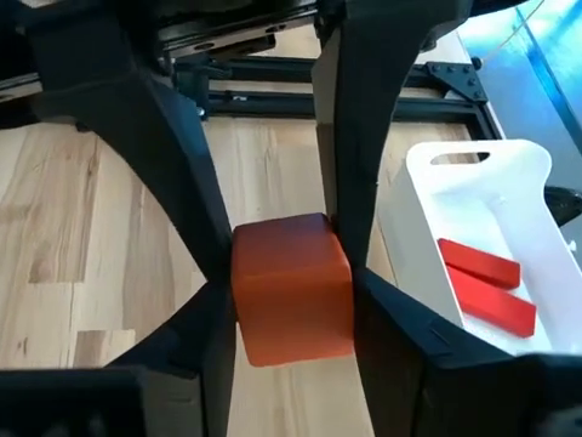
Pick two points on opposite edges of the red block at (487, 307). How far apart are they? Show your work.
True size: about 3.1 cm
Edge pixels: (482, 319), (496, 288)
Size in the image = sqrt((496 - 482)^2 + (319 - 288)^2) = 34 px
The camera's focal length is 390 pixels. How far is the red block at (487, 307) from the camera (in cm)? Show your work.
Depth = focal length * true size / size in the image = 390 * 3.1 / 34 = 35.6 cm
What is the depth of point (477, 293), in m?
0.349
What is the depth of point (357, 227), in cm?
11.6
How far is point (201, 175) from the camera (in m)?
0.114
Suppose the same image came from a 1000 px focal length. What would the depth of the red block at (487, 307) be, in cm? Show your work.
Depth = focal length * true size / size in the image = 1000 * 3.1 / 34 = 91.2 cm
